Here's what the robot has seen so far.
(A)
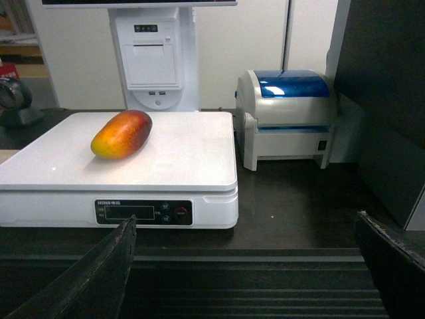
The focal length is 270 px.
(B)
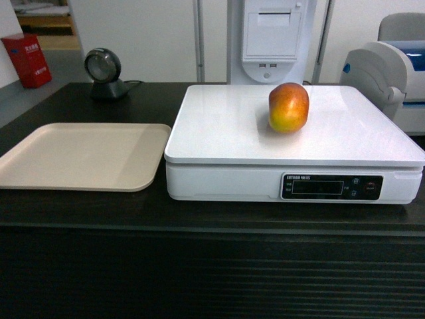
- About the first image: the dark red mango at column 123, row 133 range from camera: 38 cm.
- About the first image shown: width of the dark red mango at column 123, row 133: 6 cm.
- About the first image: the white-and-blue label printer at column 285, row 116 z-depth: 48 cm.
